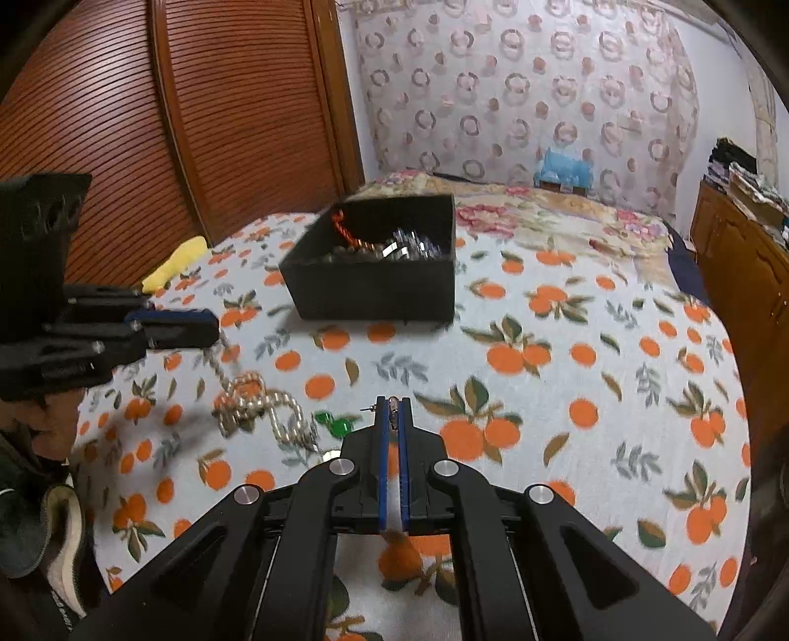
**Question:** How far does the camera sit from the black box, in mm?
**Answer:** 216 millimetres

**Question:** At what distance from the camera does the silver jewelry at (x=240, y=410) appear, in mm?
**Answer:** 190 millimetres

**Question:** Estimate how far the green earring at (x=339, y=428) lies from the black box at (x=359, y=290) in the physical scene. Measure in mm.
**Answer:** 98 millimetres

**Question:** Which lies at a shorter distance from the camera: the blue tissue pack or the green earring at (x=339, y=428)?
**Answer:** the green earring

